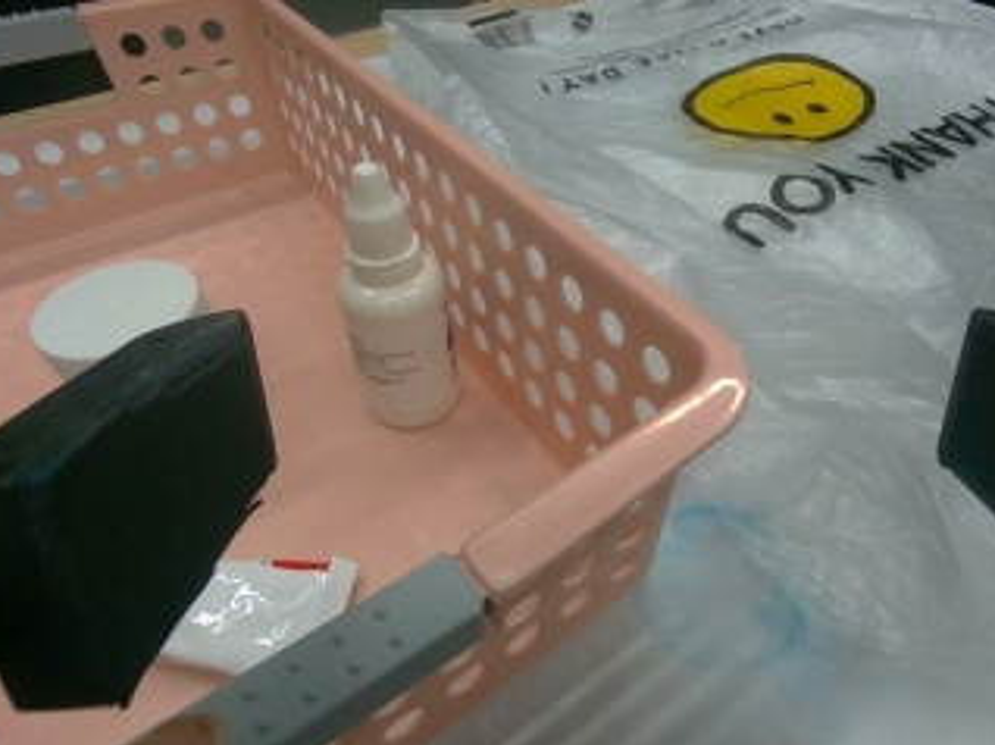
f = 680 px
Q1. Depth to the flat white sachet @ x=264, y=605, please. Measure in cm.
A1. approx. 17.5 cm

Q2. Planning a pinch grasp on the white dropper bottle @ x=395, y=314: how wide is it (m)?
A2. approx. 0.027 m

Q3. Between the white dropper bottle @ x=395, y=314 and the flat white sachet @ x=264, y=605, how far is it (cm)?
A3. approx. 8.3 cm

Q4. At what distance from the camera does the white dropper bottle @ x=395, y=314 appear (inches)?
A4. approx. 7.3 in

